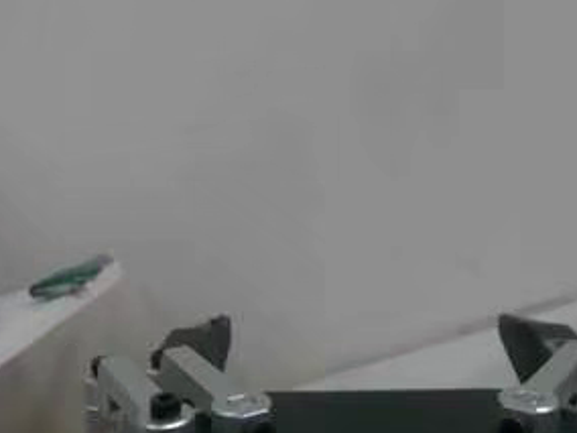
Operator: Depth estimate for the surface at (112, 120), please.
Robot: 75.1 cm
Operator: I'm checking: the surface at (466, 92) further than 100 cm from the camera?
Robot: No
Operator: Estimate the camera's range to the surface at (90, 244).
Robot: 79.1 cm
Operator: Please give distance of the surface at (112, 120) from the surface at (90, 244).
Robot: 14.8 cm
